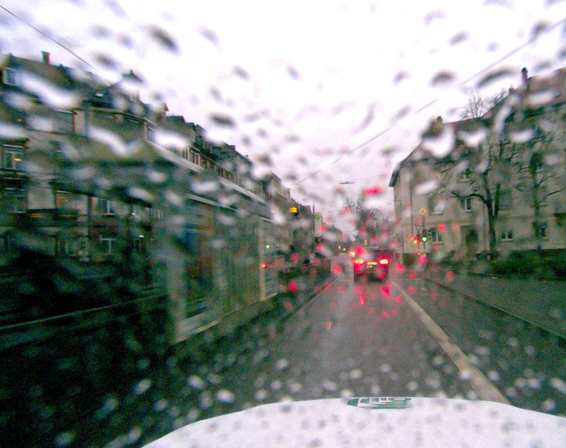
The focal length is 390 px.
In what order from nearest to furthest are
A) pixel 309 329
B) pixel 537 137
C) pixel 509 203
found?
pixel 537 137, pixel 309 329, pixel 509 203

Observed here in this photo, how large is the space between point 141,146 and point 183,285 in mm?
1754

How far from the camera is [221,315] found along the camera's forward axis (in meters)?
6.59

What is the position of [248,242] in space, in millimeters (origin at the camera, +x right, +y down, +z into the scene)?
(-629, 380, 8414)

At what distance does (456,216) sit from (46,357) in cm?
3789

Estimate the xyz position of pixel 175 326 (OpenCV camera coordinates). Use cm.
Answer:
(-127, 126, 523)

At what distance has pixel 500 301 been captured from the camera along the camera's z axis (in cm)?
939

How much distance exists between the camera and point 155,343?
4850 mm

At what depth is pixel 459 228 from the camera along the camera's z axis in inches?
1421

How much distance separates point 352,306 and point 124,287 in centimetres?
666

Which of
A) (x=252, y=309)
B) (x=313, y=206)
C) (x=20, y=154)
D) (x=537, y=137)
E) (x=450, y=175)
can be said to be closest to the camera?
(x=537, y=137)

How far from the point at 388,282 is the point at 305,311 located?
32.5 feet

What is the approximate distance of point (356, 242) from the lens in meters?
67.3

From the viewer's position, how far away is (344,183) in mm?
41616

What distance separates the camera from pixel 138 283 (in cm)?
524

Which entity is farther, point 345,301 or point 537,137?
point 345,301

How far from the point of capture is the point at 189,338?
5.42 m

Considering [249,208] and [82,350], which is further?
[249,208]

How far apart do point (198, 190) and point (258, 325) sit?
335 cm

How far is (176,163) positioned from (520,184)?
35331 mm

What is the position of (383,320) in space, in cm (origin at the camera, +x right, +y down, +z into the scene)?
(213, 204, 804)

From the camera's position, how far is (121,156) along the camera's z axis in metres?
5.48

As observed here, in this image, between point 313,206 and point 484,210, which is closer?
point 313,206
